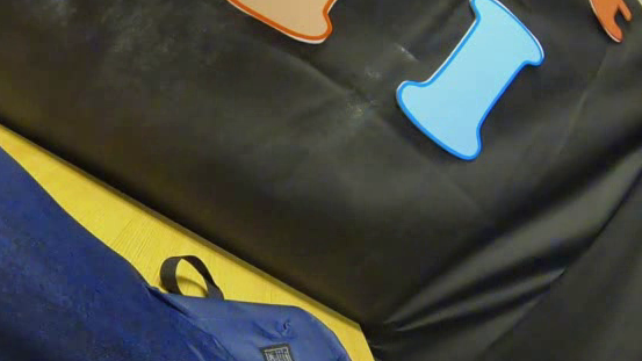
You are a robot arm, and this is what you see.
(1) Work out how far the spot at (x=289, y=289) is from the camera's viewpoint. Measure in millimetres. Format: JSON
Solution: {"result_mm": 598}
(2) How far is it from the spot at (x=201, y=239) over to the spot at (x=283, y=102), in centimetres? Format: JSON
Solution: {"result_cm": 26.8}
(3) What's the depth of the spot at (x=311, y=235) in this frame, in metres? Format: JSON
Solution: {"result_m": 0.574}
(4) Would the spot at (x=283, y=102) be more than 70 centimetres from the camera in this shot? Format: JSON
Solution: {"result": false}
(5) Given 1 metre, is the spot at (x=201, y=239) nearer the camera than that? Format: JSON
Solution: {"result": true}
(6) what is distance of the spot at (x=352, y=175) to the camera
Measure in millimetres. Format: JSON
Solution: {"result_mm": 553}
